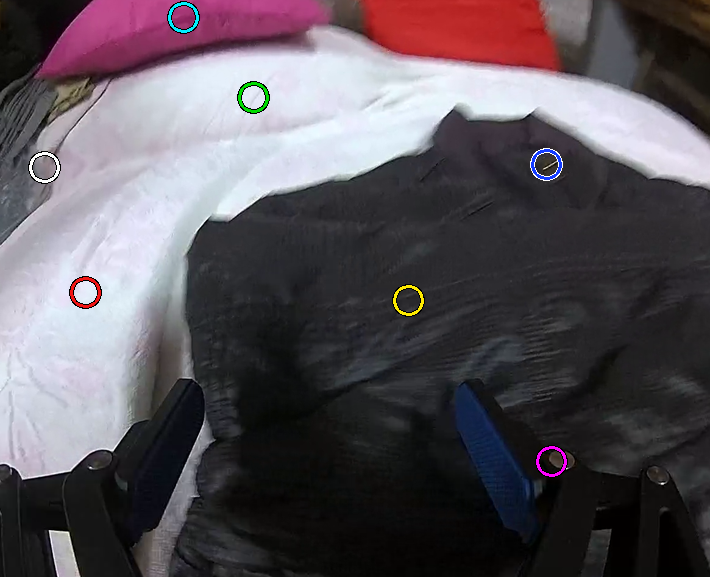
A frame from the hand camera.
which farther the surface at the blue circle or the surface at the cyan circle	the surface at the cyan circle
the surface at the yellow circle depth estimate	15.5 cm
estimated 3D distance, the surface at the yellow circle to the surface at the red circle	23.4 cm
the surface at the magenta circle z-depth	7.0 cm
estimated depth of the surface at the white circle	35.9 cm
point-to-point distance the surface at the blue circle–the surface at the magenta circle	26.1 cm
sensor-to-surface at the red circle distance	22.7 cm
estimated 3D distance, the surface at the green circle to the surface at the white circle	31.1 cm
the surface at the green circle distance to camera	38.9 cm
